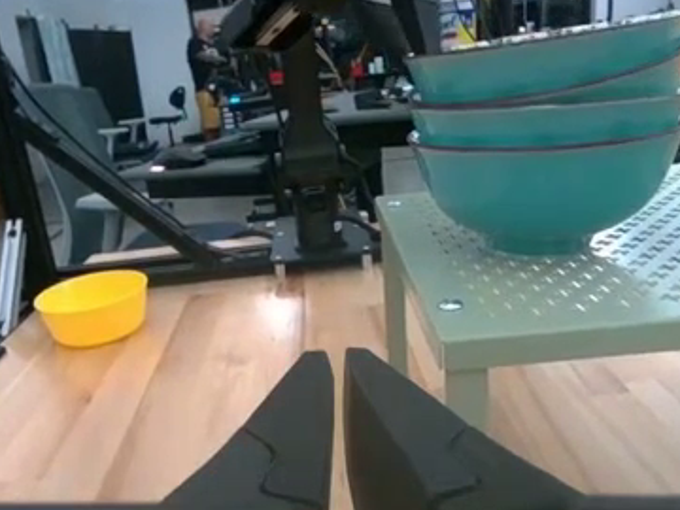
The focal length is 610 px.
The spot at pixel 182,182 and the spot at pixel 140,391: which of them is farther from the lens?
spot at pixel 182,182
Answer this for the image: the spot at pixel 301,403 closer to the camera than the spot at pixel 373,93?
yes
What distance is the spot at pixel 607,463 from the camera at (cm)? A rough figure will do.
38
what is distance of the spot at pixel 297,186 to the camera
Report lengths in cm. A rough figure will do.
74
Depth estimate for the spot at pixel 403,348, please. Report lengths in cm. A rough figure will do.
47
